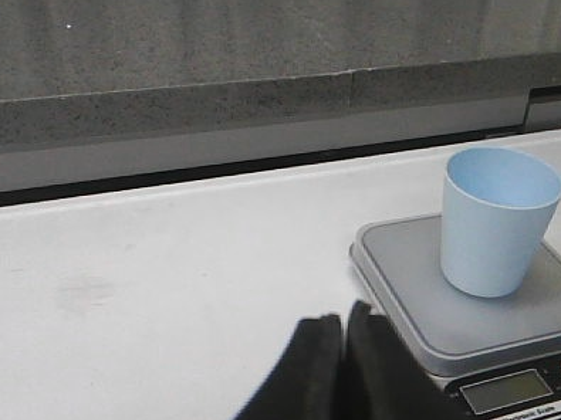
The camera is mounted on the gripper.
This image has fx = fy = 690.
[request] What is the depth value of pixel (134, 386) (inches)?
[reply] 18 in.
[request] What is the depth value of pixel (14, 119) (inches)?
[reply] 22 in.
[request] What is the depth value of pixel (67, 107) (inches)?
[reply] 23 in.
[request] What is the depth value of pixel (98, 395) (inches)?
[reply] 17 in.
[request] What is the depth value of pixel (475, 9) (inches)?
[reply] 31 in.
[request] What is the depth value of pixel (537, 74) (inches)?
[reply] 27 in.
